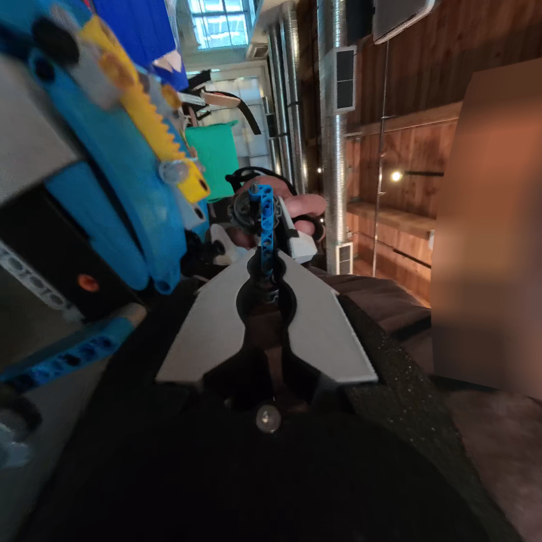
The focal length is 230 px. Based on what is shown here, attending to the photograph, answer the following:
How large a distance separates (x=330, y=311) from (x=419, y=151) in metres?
3.869

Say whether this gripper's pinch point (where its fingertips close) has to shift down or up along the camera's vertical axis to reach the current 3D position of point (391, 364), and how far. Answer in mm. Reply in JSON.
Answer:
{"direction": "down", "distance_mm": 42}

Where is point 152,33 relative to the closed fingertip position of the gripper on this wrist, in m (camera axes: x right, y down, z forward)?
(-0.185, -0.356, 0.202)

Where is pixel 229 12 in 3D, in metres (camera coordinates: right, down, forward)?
(-0.880, -5.535, 4.870)

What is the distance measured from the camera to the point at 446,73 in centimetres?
244.4

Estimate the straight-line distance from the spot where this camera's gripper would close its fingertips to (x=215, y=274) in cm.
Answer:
4.8

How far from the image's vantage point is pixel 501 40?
196.5 cm

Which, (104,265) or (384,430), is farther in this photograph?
(104,265)

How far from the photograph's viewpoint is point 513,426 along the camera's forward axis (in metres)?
0.190

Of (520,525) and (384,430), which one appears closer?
(384,430)

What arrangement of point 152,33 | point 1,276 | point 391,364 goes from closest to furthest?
1. point 391,364
2. point 1,276
3. point 152,33

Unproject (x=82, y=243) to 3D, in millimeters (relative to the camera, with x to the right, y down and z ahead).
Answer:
(-59, -9, 71)

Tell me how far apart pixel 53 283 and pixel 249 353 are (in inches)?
2.82

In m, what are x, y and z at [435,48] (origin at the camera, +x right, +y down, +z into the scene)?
(1.803, -2.439, 2.498)

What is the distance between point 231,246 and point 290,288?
131 millimetres

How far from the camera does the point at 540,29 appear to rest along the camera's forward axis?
5.714 feet

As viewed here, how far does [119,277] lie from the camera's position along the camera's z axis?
7.7 centimetres

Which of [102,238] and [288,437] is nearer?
[288,437]

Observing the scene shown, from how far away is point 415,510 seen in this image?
0.039 metres

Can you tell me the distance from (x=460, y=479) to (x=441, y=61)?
3.801m

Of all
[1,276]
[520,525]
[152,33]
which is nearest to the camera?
[1,276]

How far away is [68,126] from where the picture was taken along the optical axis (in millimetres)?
61

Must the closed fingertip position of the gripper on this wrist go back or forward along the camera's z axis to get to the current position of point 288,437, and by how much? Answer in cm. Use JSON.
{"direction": "back", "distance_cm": 10.4}

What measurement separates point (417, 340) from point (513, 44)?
124.60 inches

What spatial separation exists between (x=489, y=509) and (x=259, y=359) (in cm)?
23.8

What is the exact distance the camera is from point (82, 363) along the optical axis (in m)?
0.072

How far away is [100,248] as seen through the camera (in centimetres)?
7.2
